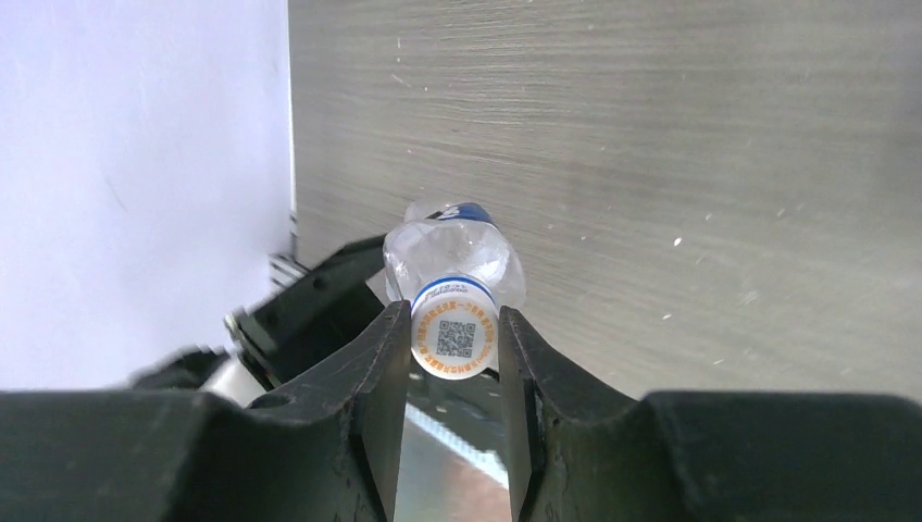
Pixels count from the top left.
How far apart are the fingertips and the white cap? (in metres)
About 0.006 metres

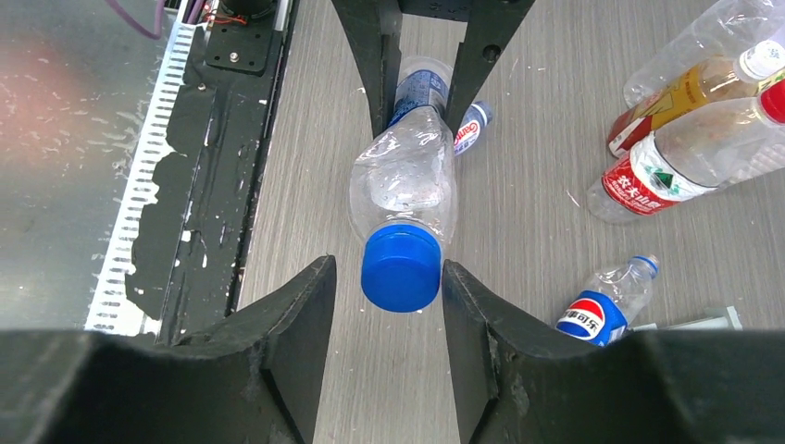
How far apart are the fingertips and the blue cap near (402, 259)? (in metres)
About 0.011 metres

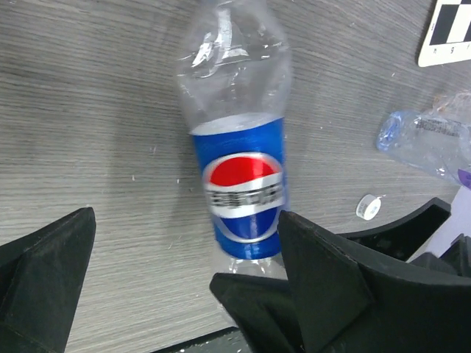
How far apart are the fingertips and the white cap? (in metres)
About 0.314 metres

